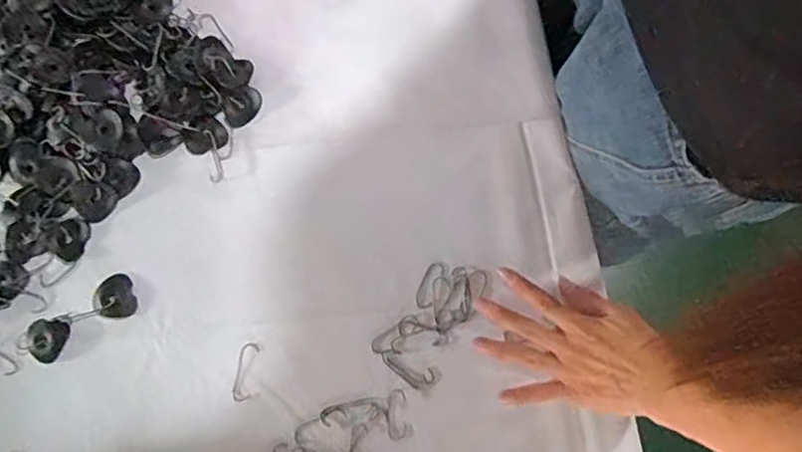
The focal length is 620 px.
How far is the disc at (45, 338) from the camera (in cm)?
50.4
